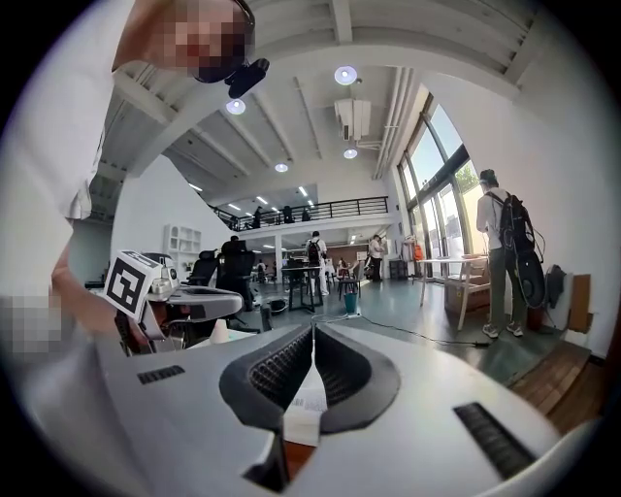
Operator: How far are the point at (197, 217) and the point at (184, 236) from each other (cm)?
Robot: 75.5 centimetres
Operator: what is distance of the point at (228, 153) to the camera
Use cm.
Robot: 584.7 centimetres
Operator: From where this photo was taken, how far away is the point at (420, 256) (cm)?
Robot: 382.0 centimetres
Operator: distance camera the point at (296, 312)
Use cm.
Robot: 257.9 centimetres
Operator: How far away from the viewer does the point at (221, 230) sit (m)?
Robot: 4.765 metres
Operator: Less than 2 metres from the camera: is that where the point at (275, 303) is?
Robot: No
